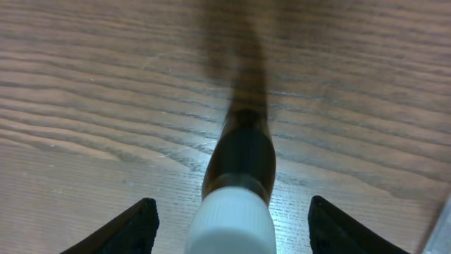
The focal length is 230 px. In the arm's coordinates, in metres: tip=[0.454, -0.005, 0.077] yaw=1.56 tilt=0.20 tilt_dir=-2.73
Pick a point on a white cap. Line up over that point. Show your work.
White cap: at (232, 226)
Spot straight below the gripper: (235, 141)
Error right in the picture ≈ 0.005 m
Error up in the picture ≈ 0.012 m (as if seen from straight overhead; perspective puts the point's pixel below the landing spot)
Picture right, in the arm's axes = (cos(yaw), sin(yaw)) = (cos(1.56), sin(1.56)) = (0.011, 1.000)
Picture up, in the arm's axes = (-sin(yaw), cos(yaw)) = (-1.000, 0.011)
Move = error right × picture right + error up × picture up = 0.005 × (0.011, 1.000) + 0.012 × (-1.000, 0.011) = (-0.012, 0.005) m
Goal = tip + move = (0.454, -0.005) + (-0.012, 0.005) = (0.442, 0.000) m
Length of the move = √((-0.012)² + 0.005²) = 0.013 m
Already lined up (within 0.02 m)? 0.013 < 0.02, so yes
